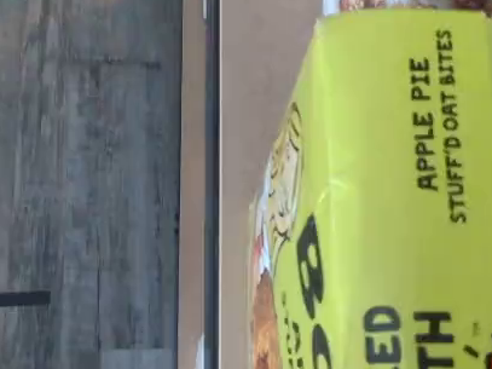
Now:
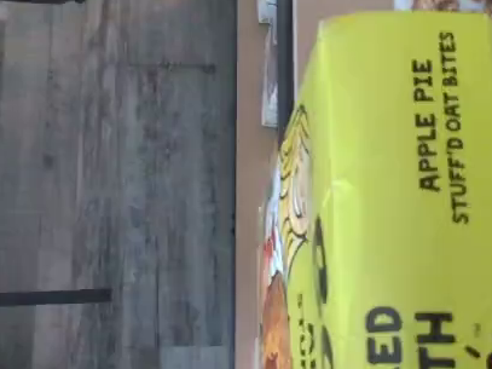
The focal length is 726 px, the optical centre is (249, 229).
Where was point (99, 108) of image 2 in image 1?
[39, 104]
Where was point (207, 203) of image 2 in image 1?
[150, 204]
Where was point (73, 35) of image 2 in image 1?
[12, 29]
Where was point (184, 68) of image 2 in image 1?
[128, 65]
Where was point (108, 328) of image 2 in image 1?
[46, 332]
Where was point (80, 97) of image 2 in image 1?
[19, 93]
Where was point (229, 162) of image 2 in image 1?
[173, 162]
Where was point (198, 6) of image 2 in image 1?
[143, 2]
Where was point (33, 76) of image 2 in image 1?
out of view
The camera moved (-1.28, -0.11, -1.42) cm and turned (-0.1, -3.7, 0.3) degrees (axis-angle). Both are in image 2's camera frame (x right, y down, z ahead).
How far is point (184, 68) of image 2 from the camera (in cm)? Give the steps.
Same point in image 1: (128, 65)
Lens distortion: small
With the camera's turn undone = (128, 65) rotated by (0.1, 3.7, -0.3) degrees = (175, 66)
Disparity in x = 175 − 184 = -9 px, too small to triangulate
Depth ≈ 112.0 cm
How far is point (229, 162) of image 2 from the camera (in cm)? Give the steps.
Same point in image 1: (173, 162)
Lens distortion: small
With the camera's turn undone = (173, 162) rotated by (0.1, 3.7, -0.3) degrees = (220, 161)
Disparity in x = 220 − 229 = -9 px, too small to triangulate
Depth ≈ 109.0 cm
